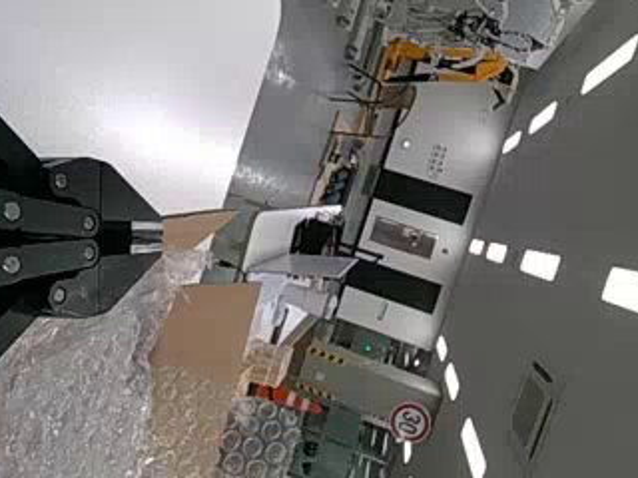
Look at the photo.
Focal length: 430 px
Comparing the point at 631,411 and the point at 92,66, the more distant object is the point at 631,411.
The point at 337,134 lies at a distance from the point at 631,411 of about 3.6 meters.
The estimated depth of the point at 427,337 from the camera is 10.6 meters.
The point at 625,443 lies at roughly 2.5 meters from the camera.
From the look of it, the point at 469,409 is 5.9 meters from the camera.
The distance from the camera to the point at 337,134 is 4.8 meters.
A straight line from the point at 469,409 to the point at 625,443 would be 3.6 meters long.
